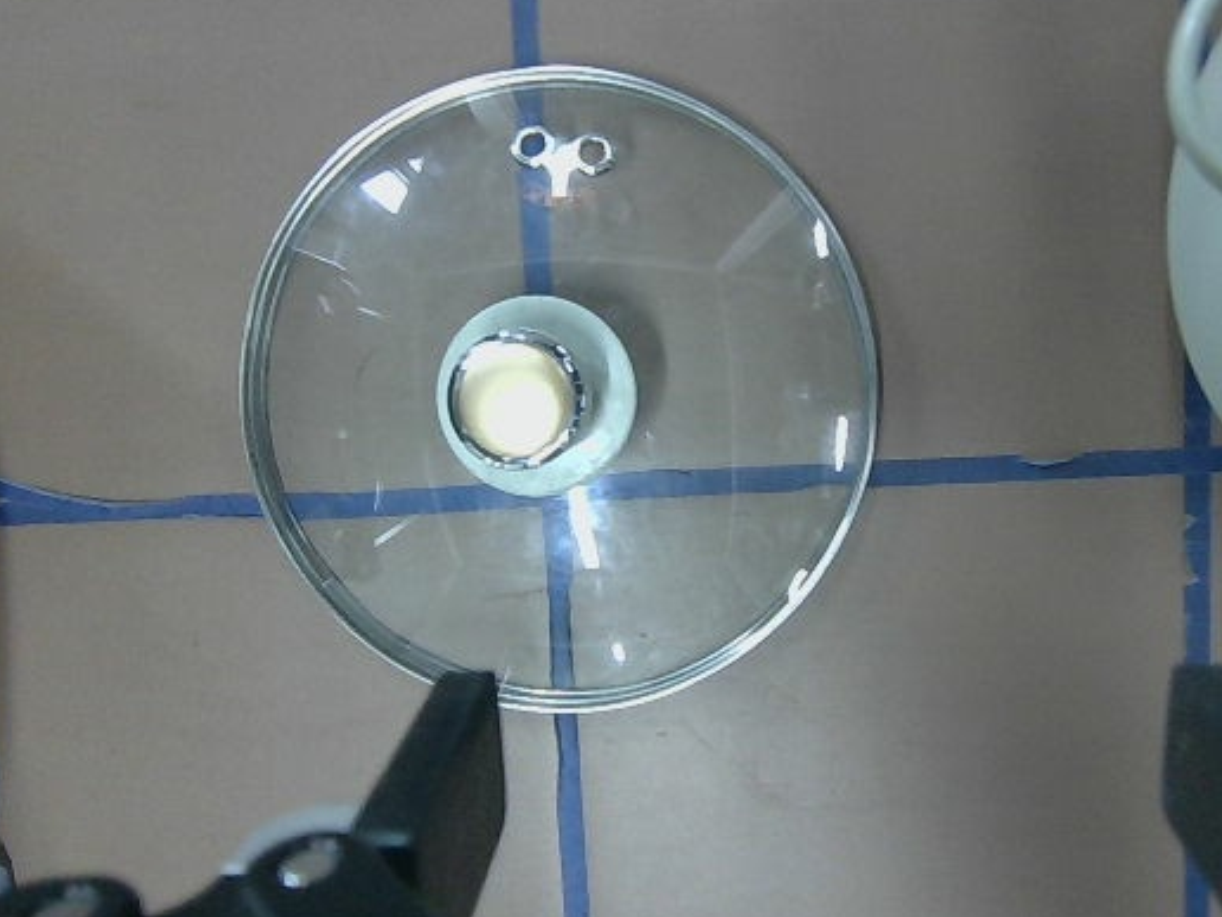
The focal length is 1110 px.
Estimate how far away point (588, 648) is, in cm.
42.1
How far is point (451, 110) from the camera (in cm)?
40.6
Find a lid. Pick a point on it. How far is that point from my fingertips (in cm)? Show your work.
Where the fingertips would meet: at (831, 703), depth ≈ 15.9 cm
Lid: at (685, 460), depth ≈ 41.3 cm
Forward = object depth − fingertip depth = 41.3 − 15.9 = 25.4 cm
Right of the fingertips ≈ -3.6 cm
Down from the fingertips ≈ -2.9 cm
Distance = √(forward² + right² + down²) = √(25.4² + (-3.6)² + (-2.9)²) = 25.8 cm
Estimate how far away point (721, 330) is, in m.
0.408
